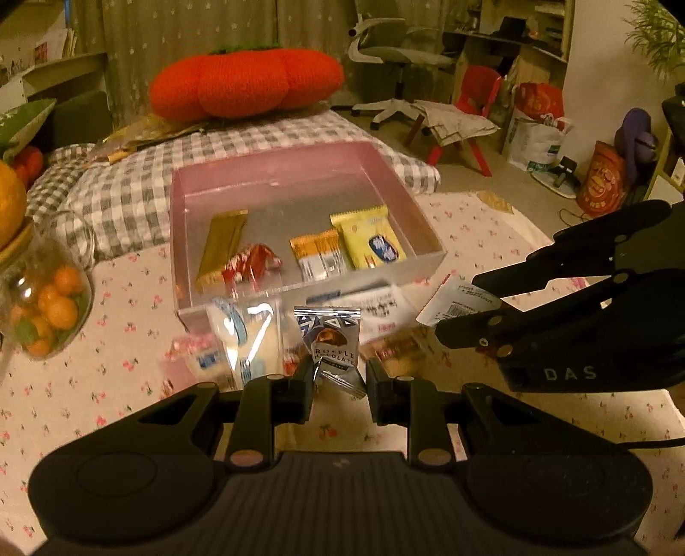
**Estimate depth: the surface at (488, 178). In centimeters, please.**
127.0 centimeters

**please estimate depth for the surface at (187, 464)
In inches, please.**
2.1 inches

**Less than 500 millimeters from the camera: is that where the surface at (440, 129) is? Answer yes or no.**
No

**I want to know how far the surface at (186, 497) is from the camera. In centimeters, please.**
4.4 centimeters

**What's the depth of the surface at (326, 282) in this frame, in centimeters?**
26.7 centimeters

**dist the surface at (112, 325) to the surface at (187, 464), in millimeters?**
300 millimeters

